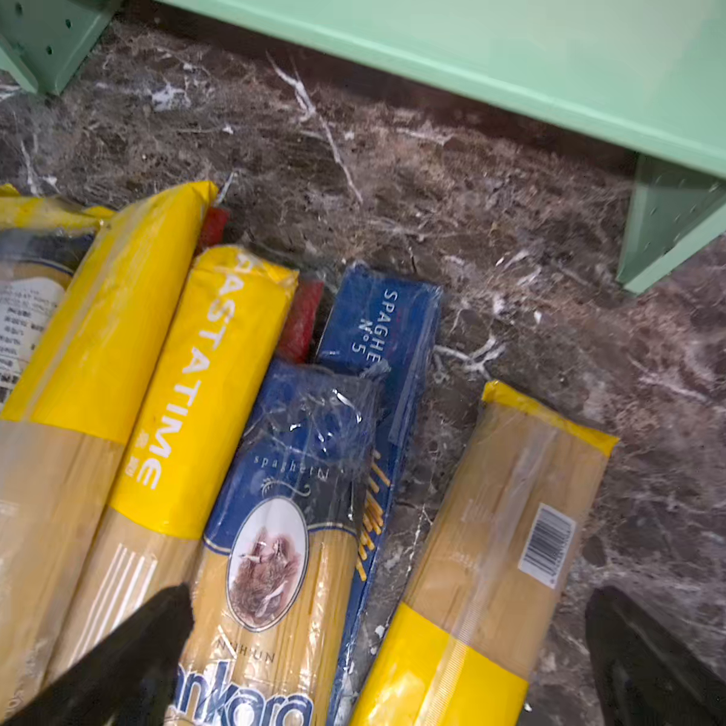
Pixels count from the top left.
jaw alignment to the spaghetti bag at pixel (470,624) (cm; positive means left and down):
-4.8, +12.8
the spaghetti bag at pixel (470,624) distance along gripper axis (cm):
8.1
